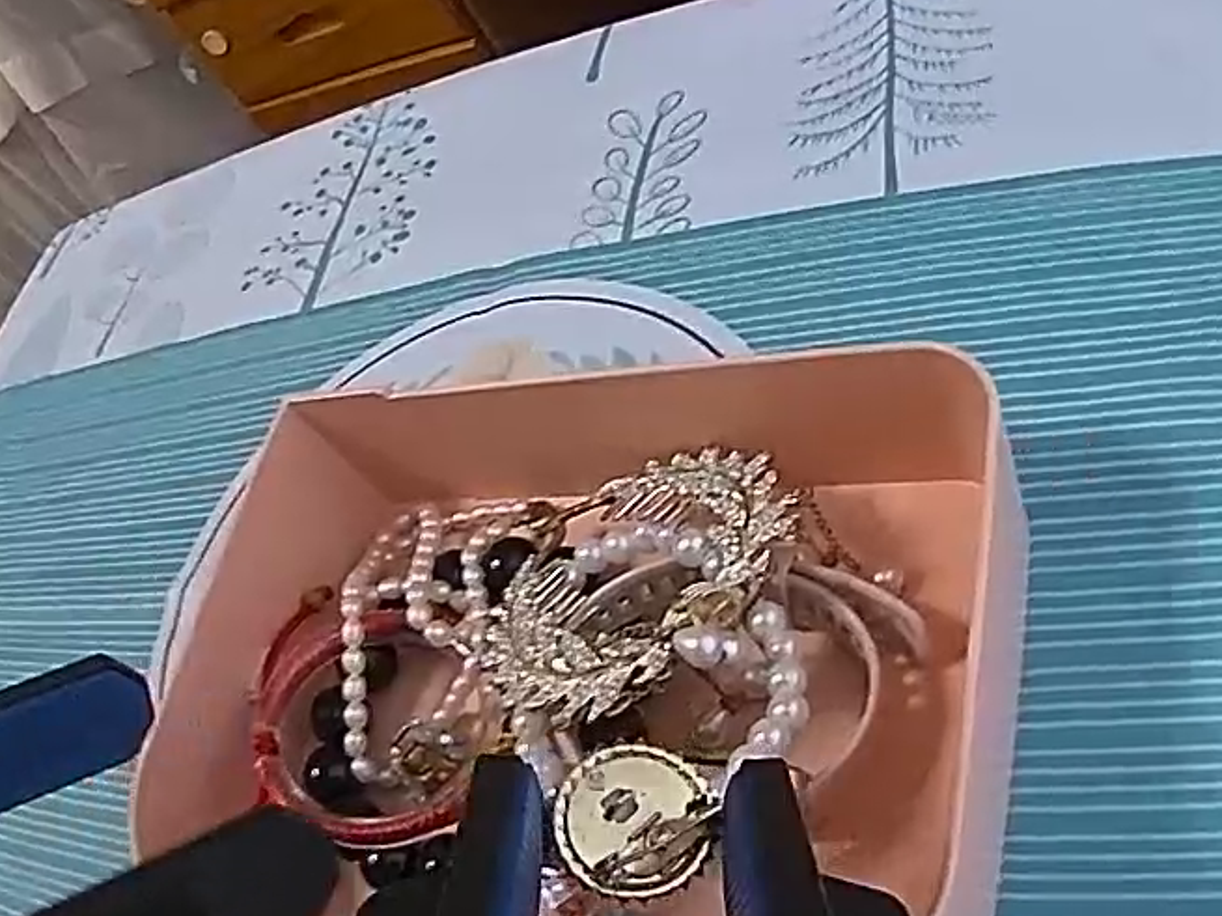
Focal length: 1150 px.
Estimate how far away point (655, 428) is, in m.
0.25
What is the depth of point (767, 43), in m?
0.36
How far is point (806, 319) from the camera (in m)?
0.29
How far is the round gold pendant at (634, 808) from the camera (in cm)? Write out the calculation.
Real size ≈ 1.8 cm
Endpoints: (634, 745), (634, 900)
Size in pixels = 900 − 745 = 155 px
Depth = focal length × real size / size in pixels = 1150 × 1.8 / 155 = 13.4 cm
